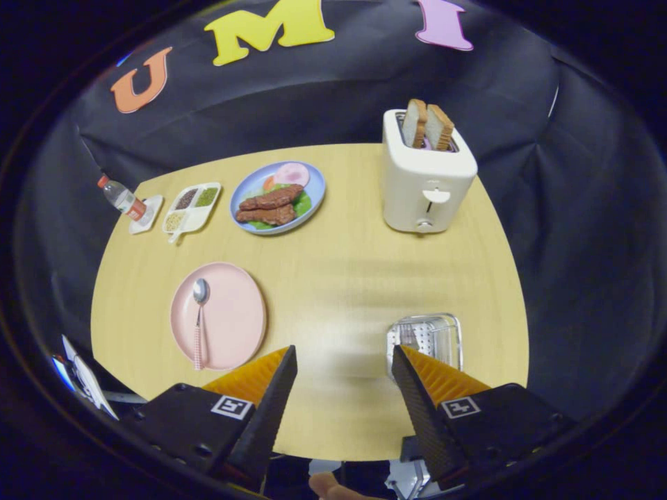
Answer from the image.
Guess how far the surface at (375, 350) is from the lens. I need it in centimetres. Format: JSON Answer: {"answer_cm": 29.7}
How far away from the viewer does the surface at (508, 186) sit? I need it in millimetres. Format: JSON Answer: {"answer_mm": 668}
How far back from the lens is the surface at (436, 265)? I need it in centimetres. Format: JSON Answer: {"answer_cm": 36.0}
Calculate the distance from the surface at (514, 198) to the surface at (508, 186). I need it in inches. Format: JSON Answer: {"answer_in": 2.5}
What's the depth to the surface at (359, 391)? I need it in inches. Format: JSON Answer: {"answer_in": 10.4}
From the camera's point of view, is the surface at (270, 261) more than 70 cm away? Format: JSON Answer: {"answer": false}
